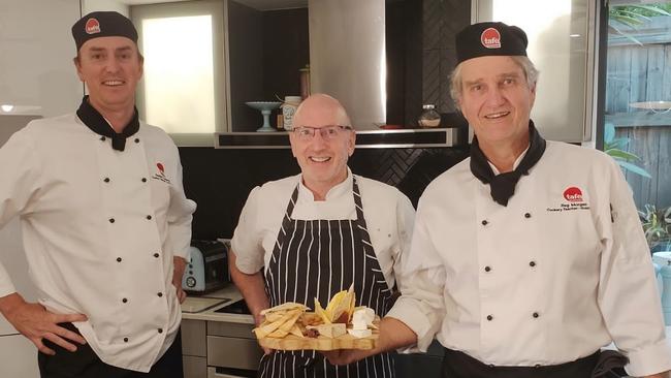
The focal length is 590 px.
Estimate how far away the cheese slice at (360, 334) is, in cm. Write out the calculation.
Edge pixels: (347, 333), (373, 333)
Real size ≈ 6.0 cm
Size in pixels = 373 − 347 = 26 px
Distance = focal length × real size ÷ size in pixels = 590 × 6.0 ÷ 26 = 136.2 cm
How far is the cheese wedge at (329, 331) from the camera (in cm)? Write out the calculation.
Edge pixels: (307, 331), (346, 328)
Real size ≈ 8.9 cm
Size in pixels = √((346 − 307)² + (331 − 328)²) = 39 px
Distance = focal length × real size ÷ size in pixels = 590 × 8.9 ÷ 39 = 134.6 cm
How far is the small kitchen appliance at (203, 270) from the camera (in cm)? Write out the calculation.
Edge pixels: (206, 240), (206, 293)
Real size ≈ 25.6 cm
Size in pixels = 293 − 240 = 53 px
Distance = focal length × real size ÷ size in pixels = 590 × 25.6 ÷ 53 = 285.0 cm
